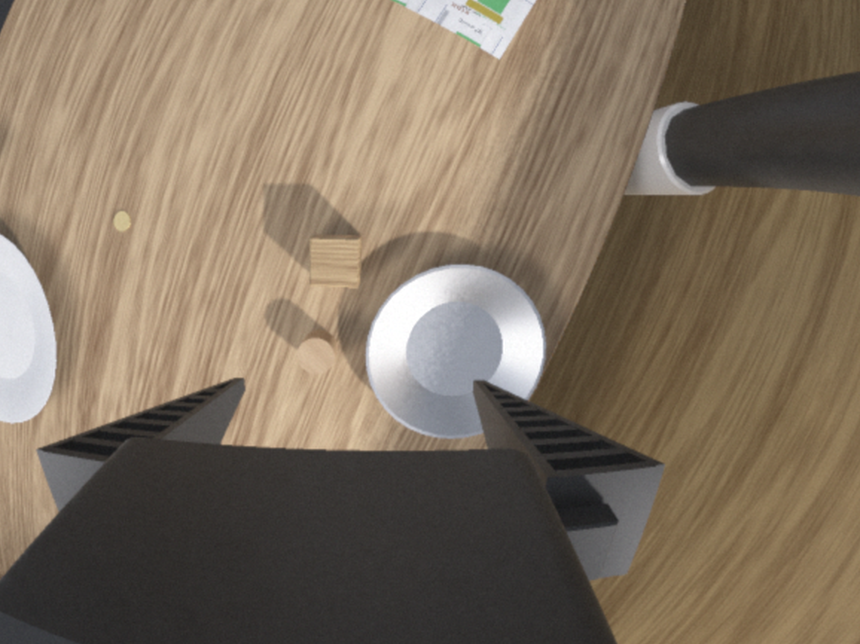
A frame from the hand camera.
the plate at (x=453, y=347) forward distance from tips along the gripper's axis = 0.26 meters
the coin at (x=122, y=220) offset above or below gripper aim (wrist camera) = 0.05 meters up
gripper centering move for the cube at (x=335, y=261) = 0.03 meters left, 0.01 meters up
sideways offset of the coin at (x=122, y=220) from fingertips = 0.24 meters left
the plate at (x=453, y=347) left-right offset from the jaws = 0.07 meters right
